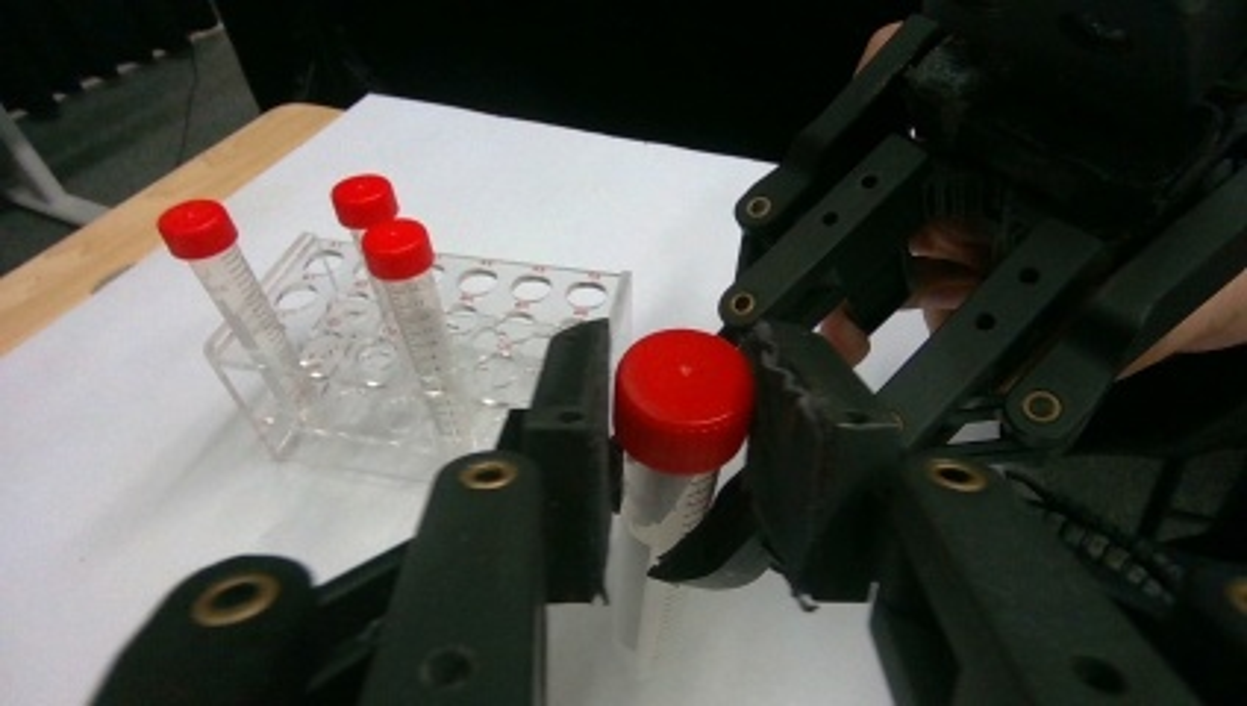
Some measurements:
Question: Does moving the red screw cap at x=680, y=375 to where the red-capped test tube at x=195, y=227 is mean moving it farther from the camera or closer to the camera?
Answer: farther

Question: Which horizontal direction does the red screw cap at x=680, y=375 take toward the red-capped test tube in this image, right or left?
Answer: left

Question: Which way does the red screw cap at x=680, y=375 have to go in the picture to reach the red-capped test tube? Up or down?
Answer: up

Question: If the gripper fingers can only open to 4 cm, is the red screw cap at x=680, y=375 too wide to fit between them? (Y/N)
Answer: N

